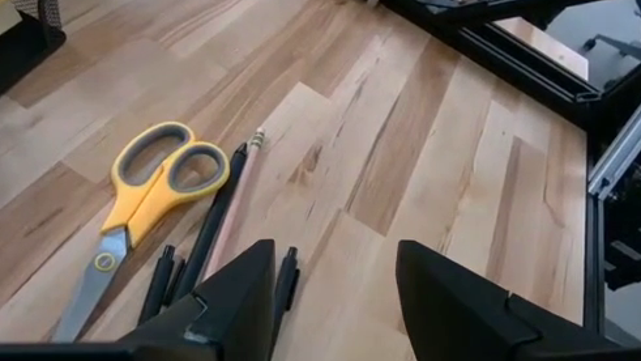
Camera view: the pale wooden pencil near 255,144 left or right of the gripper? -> Left.
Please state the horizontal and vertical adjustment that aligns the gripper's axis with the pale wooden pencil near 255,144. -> Left by 5.2 centimeters and down by 2.8 centimeters.
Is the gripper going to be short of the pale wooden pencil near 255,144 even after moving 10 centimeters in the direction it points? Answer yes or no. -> Yes.
